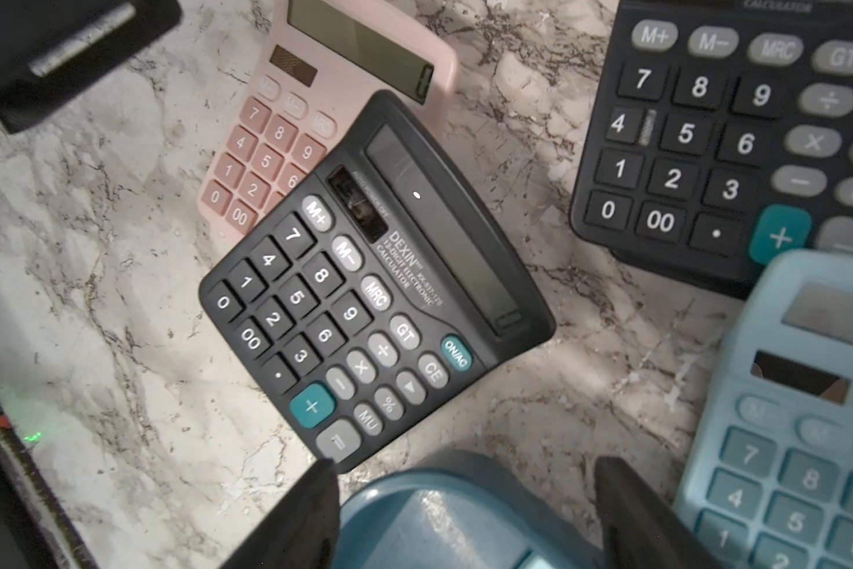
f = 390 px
### How far forward of the tool tip is the black calculator at (371, 297), along the tool axis? No need to be exact.
about 9 centimeters

### Would the light-blue plastic calculator at (847, 486) remain out ahead of the end effector after it moves 2 centimeters forward? (Y/N)
Y

### How would the gripper need to translate, in its own coordinates, for its tips to touch the pink calculator at (344, 48)? No need to be exact.
6 centimeters left, 9 centimeters up and 17 centimeters forward

### Say whether the arm needs to shift left or right to align with the light-blue plastic calculator at (847, 486).
right

### The light-blue plastic calculator at (847, 486): how far above or below the gripper axis, as the wrist camera sees it? No need to be exact.
5 centimeters down

### sideways offset the black calculator at (371, 297) vs gripper
No need to be exact.
4 centimeters left

